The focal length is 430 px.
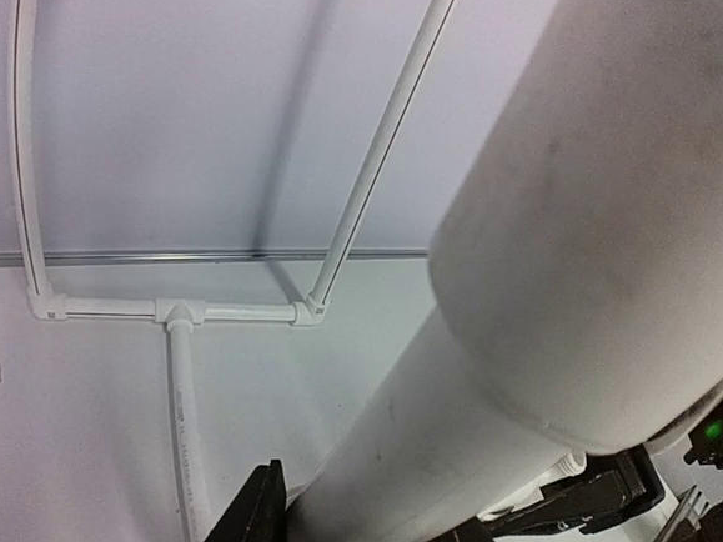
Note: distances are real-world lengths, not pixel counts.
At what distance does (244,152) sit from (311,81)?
0.14m

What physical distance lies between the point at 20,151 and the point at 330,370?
0.45 m

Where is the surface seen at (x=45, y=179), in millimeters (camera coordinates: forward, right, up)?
(458, -428, 123)

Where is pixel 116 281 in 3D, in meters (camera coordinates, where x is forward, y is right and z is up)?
(0.528, -0.342, -0.016)

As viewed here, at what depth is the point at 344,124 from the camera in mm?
621

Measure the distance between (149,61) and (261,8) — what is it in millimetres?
155

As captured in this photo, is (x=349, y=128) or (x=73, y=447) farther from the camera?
(x=349, y=128)

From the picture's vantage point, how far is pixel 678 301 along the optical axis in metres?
0.04

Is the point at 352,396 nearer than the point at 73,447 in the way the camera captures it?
No

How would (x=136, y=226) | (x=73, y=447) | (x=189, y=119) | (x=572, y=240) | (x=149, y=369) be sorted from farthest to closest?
(x=136, y=226) → (x=189, y=119) → (x=149, y=369) → (x=73, y=447) → (x=572, y=240)

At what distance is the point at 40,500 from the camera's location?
0.945 ft

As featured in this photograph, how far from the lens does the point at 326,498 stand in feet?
0.23

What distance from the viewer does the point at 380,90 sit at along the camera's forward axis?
60.6cm

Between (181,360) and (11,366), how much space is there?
21.6cm

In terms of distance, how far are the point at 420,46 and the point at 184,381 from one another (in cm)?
44.5

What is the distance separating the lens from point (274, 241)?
2.364ft

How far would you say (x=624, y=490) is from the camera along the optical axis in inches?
6.75

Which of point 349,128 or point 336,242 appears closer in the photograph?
point 336,242

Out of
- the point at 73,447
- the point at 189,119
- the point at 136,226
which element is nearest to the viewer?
the point at 73,447

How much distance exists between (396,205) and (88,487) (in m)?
0.67

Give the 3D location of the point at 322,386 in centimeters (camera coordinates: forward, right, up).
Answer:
(53.2, -4.9, -14.8)

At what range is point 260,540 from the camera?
64 mm

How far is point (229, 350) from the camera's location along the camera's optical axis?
1.707 feet
